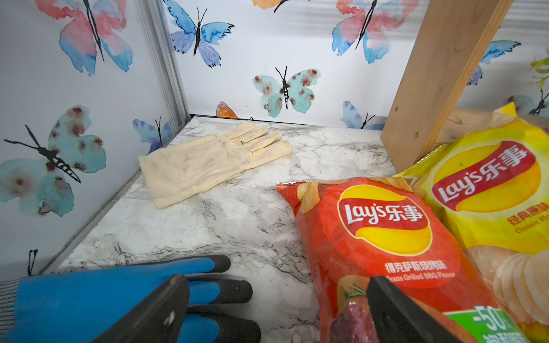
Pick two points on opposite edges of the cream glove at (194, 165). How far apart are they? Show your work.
True size ≈ 23.7 cm
Edges: (147, 183), (281, 133)
Size in the image = √((281 - 147)² + (183 - 133)²) = 143 px
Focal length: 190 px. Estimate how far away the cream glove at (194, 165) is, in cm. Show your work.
Distance from the camera = focal length × true size / size in the image = 190 × 23.7 / 143 = 31.5 cm
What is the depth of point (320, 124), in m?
0.481
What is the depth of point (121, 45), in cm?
34.8
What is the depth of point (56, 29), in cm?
25.7
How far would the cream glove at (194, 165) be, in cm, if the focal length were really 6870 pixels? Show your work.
Distance from the camera = focal length × true size / size in the image = 6870 × 23.7 / 143 = 1138.6 cm
